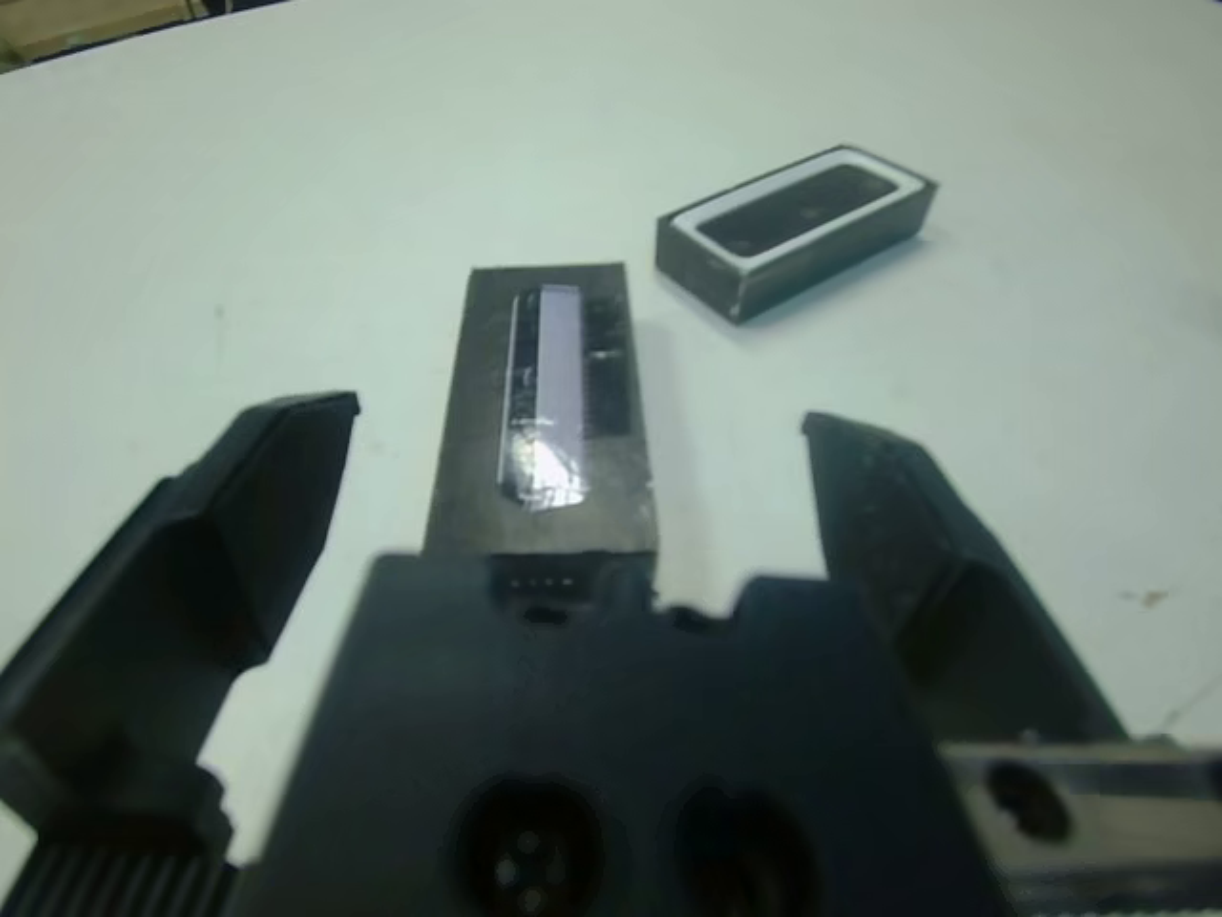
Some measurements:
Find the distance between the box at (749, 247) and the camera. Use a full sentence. The depth of the box at (749, 247) is 20.1 centimetres.
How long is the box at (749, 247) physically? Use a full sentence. Taking its longest dimension, the box at (749, 247) measures about 11.0 centimetres.
